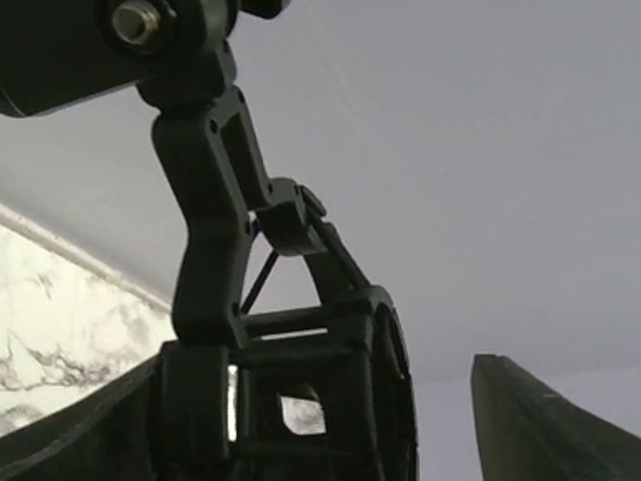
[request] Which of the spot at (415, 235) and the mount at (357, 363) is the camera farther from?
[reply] The spot at (415, 235)
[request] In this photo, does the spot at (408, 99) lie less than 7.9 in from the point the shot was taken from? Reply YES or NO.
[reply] NO
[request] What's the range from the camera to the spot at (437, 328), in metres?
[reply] 0.703 m
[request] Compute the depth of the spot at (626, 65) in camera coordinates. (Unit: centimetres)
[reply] 29.4 cm
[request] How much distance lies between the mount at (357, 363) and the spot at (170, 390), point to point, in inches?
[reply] 1.3 in
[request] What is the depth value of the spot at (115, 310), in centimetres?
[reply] 51.6 cm
